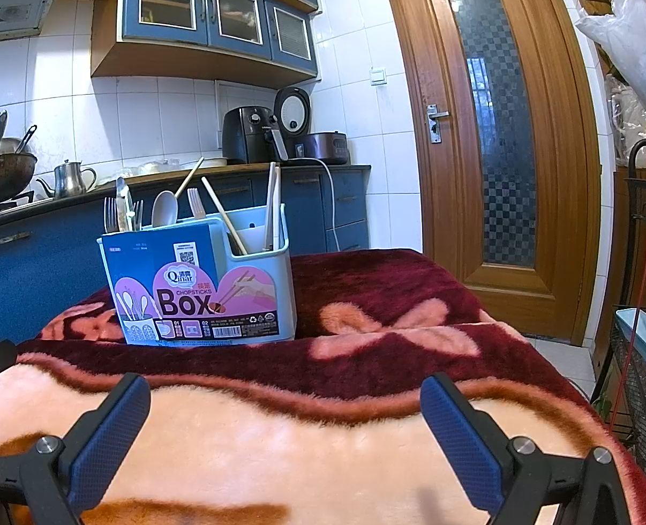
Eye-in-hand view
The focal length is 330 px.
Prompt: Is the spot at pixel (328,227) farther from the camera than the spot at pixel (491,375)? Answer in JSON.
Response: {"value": true}

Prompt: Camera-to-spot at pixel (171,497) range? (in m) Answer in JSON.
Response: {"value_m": 0.118}

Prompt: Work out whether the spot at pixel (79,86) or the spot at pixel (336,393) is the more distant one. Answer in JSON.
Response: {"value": "spot at pixel (79,86)"}

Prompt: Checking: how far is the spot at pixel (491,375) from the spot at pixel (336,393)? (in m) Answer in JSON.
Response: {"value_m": 0.113}

